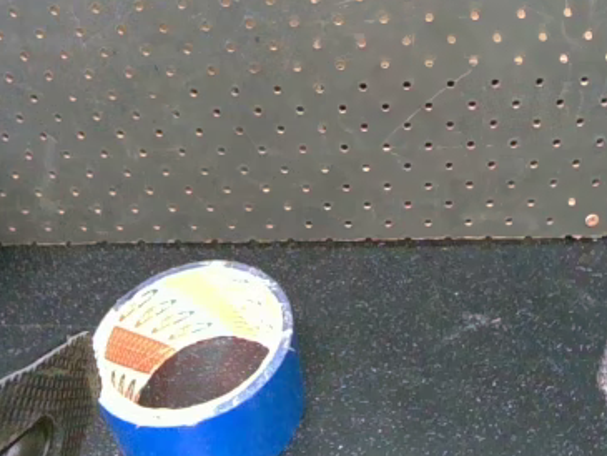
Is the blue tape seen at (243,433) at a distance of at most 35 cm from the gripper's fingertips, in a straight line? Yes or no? Yes.
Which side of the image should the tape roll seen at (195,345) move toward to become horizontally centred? Right.
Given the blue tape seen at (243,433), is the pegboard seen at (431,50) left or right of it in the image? Right.
